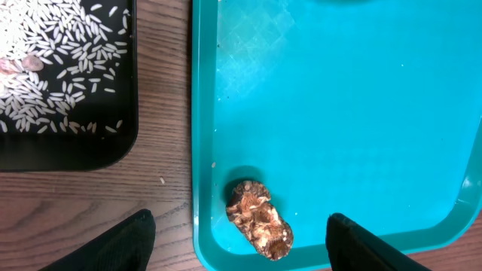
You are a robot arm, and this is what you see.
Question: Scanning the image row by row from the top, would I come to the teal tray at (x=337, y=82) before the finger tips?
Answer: Yes

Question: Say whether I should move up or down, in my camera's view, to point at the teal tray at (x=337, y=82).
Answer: up

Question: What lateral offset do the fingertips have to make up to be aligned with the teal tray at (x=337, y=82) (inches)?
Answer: right by 3.0

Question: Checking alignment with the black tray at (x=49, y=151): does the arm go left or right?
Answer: left

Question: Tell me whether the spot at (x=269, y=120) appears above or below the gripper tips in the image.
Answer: Above

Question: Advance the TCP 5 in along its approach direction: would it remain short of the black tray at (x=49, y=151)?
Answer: No

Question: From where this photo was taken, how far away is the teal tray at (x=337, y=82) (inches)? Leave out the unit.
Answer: 7.7

